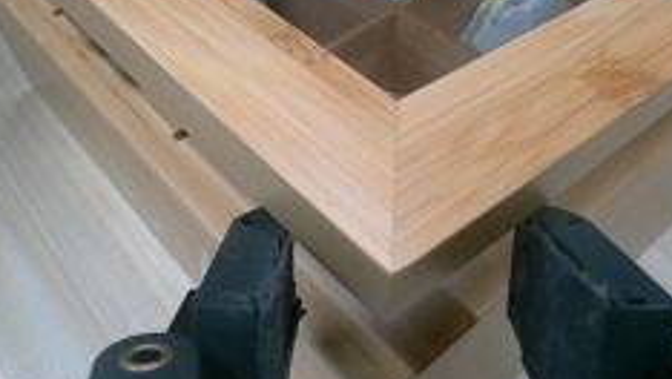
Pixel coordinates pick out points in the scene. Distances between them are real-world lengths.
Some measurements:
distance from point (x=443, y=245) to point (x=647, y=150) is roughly 75 millimeters
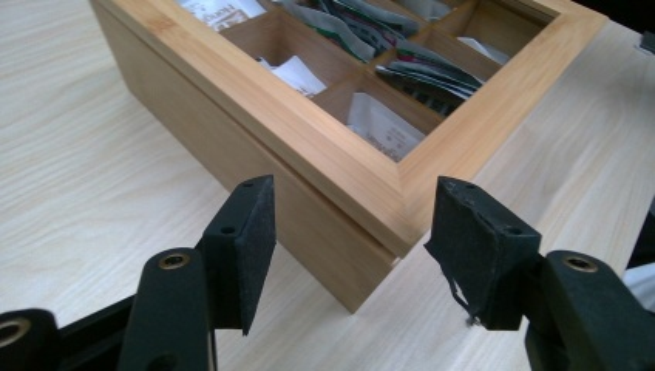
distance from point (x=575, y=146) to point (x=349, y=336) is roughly 253 millimeters
